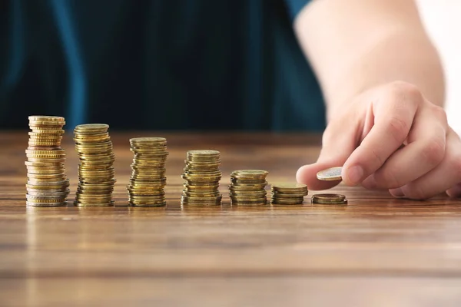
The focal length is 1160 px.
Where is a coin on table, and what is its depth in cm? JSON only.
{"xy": [329, 199], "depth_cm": 72.8}
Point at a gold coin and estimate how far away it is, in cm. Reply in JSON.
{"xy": [46, 204], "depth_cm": 71.4}
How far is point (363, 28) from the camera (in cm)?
95.8
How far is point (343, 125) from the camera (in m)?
0.79
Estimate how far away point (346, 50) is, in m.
0.96
